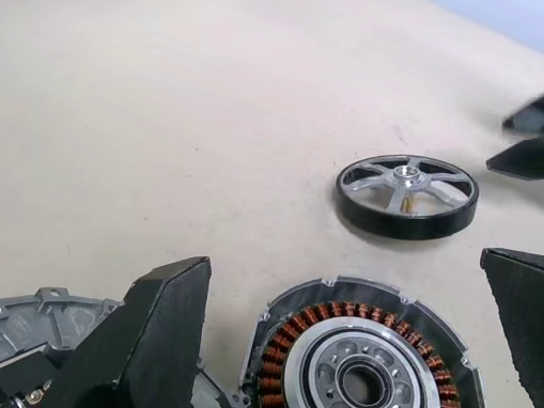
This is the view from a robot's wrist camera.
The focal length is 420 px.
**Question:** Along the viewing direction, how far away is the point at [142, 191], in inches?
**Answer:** 8.9 in, roughly.

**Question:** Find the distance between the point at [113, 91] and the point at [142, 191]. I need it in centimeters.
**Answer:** Roughly 9.8 cm.

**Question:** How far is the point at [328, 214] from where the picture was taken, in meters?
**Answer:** 0.243 m, roughly.

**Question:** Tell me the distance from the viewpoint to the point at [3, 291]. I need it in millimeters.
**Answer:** The point at [3, 291] sits about 172 mm away.

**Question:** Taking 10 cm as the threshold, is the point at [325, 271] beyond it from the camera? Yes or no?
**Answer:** Yes.

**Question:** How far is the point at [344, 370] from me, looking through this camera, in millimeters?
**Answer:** Looks like 148 mm.

